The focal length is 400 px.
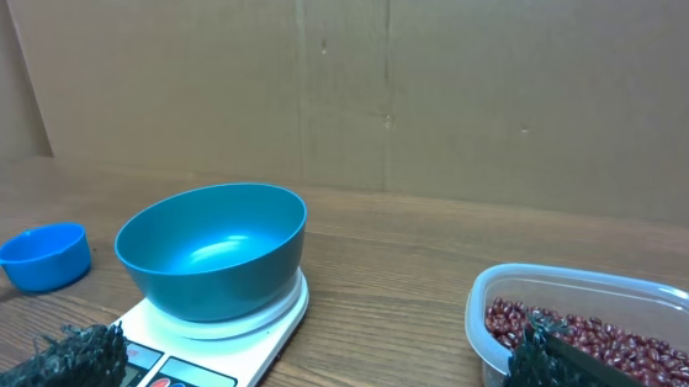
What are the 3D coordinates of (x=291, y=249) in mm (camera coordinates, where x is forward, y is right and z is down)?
(323, -43, 46)

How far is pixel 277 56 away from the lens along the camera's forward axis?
2.071 feet

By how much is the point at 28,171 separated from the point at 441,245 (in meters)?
0.867

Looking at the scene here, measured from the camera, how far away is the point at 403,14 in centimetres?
55.0

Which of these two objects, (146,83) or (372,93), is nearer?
(372,93)

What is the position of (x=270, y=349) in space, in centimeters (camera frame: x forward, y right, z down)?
(31.7, -6.0, 12.6)

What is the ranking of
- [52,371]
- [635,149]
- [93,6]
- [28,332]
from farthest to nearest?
1. [93,6]
2. [635,149]
3. [28,332]
4. [52,371]

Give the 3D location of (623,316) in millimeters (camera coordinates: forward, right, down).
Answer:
(308, 209, 92)

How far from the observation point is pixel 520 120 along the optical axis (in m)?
0.552

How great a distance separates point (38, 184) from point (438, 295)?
2.580 ft

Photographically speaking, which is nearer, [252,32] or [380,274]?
[380,274]

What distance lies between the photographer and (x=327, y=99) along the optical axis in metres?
0.632

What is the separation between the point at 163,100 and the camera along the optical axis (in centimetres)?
73.9

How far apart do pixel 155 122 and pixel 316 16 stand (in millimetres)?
391

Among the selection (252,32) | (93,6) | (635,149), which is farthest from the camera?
(93,6)

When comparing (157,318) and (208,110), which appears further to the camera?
(208,110)

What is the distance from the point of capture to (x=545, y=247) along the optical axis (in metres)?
0.492

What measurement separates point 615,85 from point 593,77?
0.027m

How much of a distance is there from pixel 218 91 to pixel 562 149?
21.43 inches

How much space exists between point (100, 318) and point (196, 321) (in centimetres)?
14.7

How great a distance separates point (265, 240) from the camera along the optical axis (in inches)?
16.49

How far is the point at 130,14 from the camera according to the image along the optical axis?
691mm

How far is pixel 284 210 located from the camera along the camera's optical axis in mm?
403
